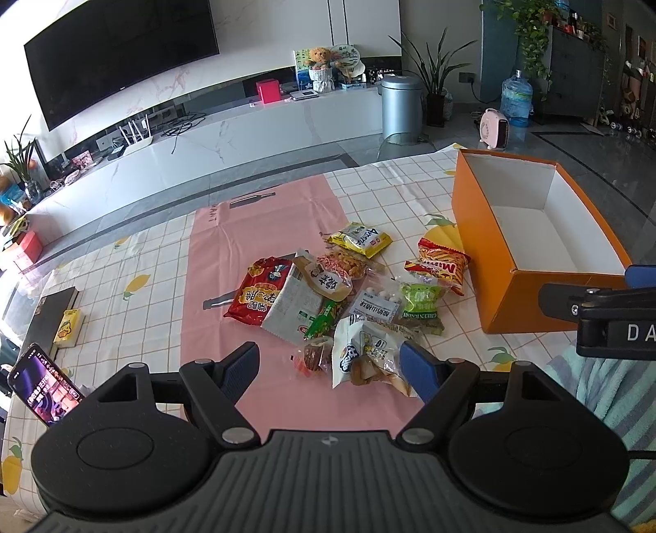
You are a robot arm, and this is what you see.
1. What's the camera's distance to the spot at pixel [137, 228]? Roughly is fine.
139cm
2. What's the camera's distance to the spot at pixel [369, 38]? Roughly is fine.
156cm
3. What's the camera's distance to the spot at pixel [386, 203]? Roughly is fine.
56cm
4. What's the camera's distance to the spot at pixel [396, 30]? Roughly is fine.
155cm
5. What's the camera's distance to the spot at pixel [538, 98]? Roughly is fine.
186cm
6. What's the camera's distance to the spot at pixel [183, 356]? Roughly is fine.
37cm
